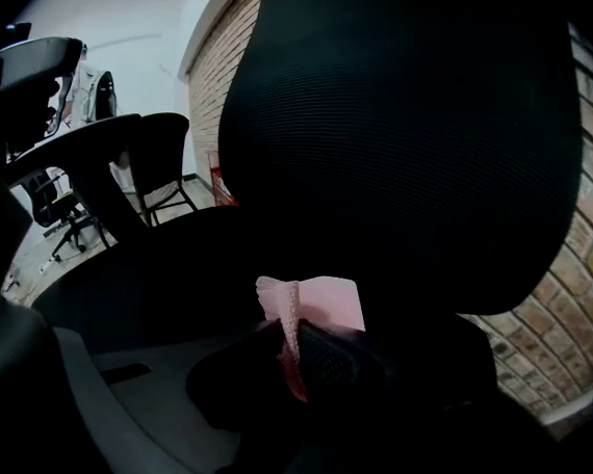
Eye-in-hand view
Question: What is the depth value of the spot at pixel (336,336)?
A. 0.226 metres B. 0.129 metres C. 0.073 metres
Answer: C.

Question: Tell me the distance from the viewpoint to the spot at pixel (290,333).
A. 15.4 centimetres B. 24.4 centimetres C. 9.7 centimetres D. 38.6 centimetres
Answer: C.

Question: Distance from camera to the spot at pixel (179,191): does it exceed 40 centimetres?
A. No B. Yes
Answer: B.

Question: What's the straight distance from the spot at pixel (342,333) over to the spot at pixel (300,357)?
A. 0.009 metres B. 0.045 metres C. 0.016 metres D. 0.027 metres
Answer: B.

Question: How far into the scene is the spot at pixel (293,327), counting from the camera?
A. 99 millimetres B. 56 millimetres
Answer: A.

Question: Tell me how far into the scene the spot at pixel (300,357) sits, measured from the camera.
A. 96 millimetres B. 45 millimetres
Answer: A.

